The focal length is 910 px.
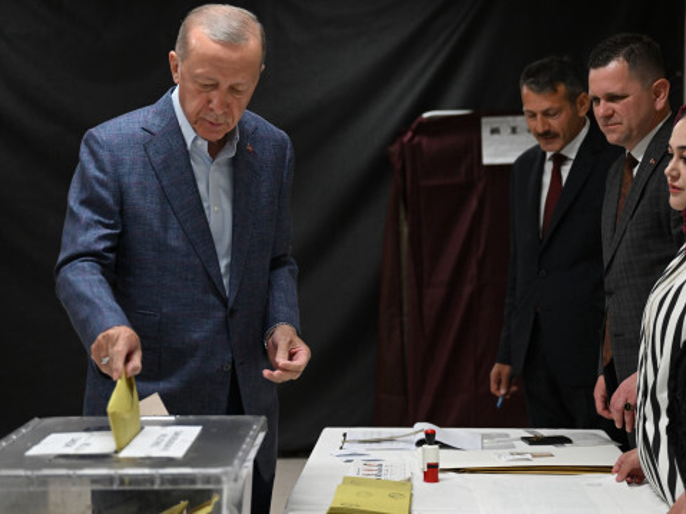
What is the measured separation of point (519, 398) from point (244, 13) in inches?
115

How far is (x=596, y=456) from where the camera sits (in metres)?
2.24

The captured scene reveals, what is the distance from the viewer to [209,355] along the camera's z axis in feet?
6.14

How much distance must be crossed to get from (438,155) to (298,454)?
173 cm

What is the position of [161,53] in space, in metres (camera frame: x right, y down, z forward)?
(-0.93, -1.04, 4.65)

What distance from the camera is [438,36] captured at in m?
4.59

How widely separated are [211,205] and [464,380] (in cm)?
268

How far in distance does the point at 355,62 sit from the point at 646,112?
7.19 ft

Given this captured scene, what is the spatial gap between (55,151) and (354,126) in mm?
1543

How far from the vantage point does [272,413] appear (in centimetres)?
200

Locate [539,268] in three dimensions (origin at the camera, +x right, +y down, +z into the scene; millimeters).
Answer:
(692, 40, 3251)

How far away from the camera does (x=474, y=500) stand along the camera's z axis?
1846mm

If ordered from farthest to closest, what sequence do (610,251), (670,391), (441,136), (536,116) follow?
(441,136) → (536,116) → (610,251) → (670,391)

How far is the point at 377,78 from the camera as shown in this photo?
4.64 m

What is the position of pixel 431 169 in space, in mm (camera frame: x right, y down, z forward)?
(422, -416, 4369)

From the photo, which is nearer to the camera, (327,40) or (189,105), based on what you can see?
(189,105)

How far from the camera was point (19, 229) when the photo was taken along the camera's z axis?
15.3 ft

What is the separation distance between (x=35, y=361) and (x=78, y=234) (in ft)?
10.3

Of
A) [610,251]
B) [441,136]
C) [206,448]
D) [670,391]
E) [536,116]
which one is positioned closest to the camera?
[206,448]

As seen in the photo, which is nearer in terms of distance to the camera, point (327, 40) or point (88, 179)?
point (88, 179)

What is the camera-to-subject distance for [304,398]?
4727mm

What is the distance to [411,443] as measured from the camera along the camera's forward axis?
7.90ft

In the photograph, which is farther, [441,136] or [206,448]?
[441,136]
